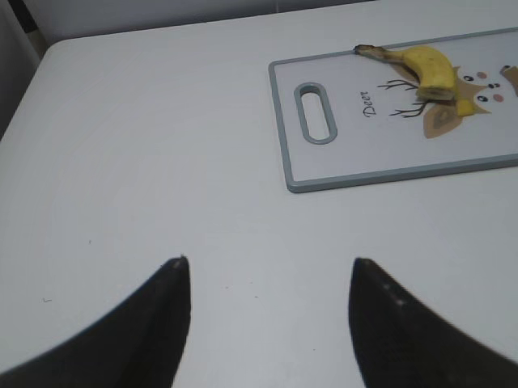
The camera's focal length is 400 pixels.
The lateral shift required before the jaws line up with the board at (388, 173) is 5 inches to the right.
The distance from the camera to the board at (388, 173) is 16 inches.
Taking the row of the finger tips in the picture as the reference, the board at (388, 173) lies above it.
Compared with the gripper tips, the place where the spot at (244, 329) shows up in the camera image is lower.
